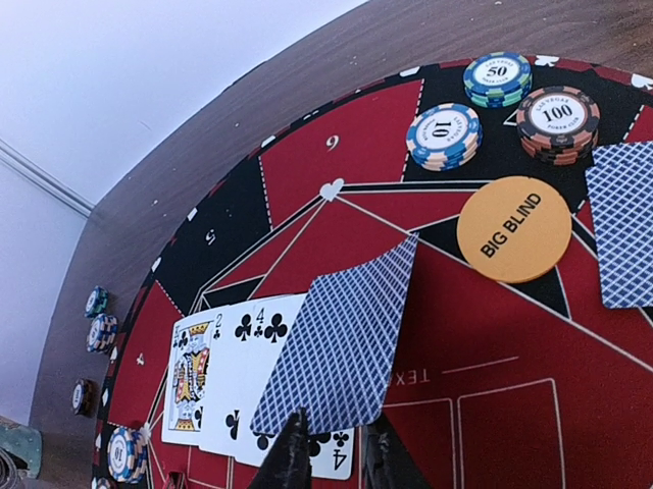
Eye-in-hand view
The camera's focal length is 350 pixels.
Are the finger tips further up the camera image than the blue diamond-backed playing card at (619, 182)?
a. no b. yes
a.
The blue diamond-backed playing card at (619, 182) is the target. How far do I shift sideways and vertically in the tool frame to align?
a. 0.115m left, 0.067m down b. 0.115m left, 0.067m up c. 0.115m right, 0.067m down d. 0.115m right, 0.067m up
d.
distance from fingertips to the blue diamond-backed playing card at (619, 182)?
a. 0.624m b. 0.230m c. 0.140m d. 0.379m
c.
